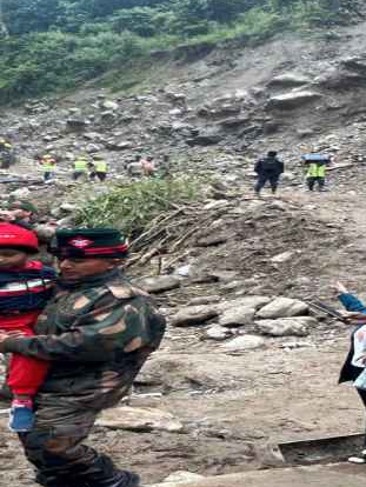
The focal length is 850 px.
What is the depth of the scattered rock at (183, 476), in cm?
503.1
